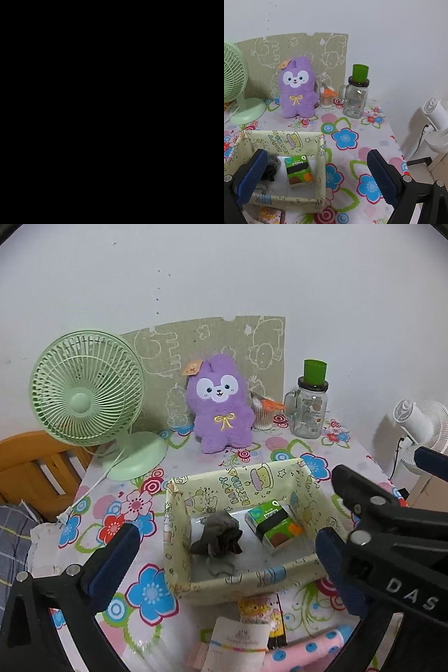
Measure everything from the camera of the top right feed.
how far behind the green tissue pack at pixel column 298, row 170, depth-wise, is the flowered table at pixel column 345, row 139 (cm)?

About 13.9 centimetres

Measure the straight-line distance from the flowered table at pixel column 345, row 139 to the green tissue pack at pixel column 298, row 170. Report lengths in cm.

About 18.3 centimetres

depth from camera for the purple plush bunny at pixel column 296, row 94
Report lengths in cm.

About 43.1 centimetres

